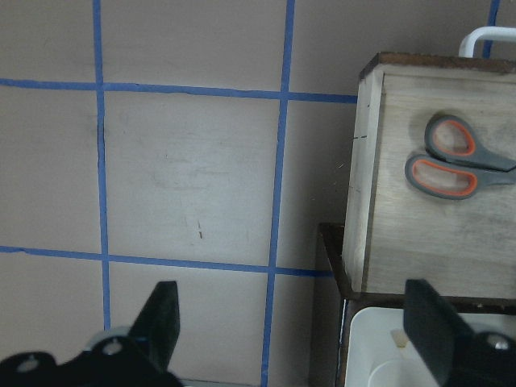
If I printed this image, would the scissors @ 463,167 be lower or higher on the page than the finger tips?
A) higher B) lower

A) higher

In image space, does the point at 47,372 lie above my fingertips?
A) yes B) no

B) no

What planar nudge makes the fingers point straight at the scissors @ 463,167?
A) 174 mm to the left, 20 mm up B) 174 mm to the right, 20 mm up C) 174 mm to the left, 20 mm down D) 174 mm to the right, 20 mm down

B) 174 mm to the right, 20 mm up

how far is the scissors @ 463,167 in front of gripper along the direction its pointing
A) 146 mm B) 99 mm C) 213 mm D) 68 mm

C) 213 mm

